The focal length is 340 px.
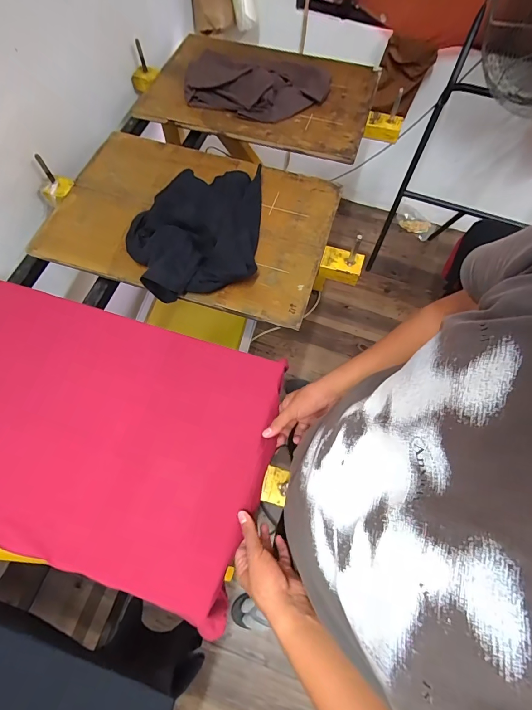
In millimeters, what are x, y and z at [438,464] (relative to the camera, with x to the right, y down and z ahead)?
(125, 79, 248)

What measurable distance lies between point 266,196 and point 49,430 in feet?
2.138

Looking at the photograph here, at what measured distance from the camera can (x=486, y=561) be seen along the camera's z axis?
0.189 meters

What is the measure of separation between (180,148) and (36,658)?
99.7cm

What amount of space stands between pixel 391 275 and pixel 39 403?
161.4 cm

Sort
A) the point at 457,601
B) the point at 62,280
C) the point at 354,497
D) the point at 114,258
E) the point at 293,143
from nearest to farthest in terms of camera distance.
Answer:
the point at 457,601, the point at 354,497, the point at 114,258, the point at 293,143, the point at 62,280

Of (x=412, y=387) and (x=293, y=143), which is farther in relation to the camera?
(x=293, y=143)

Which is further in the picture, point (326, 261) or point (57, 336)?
point (326, 261)

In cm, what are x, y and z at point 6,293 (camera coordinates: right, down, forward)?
(-51.8, -12.4, 68.6)

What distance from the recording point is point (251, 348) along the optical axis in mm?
1542

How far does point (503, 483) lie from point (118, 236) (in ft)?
2.617

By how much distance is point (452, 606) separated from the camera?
195 millimetres

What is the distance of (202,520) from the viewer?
56.0 centimetres

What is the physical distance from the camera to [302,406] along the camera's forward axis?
56.9 centimetres

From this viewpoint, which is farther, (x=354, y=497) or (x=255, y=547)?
(x=255, y=547)

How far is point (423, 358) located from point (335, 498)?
0.162m

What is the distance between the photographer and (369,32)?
4.155 ft

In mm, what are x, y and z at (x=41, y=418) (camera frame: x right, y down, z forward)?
(-412, 116, 629)

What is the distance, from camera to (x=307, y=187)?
79.9 centimetres

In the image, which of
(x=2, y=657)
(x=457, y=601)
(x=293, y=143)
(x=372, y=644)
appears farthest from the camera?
(x=293, y=143)

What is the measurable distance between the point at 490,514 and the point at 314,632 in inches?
13.01

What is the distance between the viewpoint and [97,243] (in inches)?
29.29

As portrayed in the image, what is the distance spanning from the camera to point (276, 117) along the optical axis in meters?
0.867
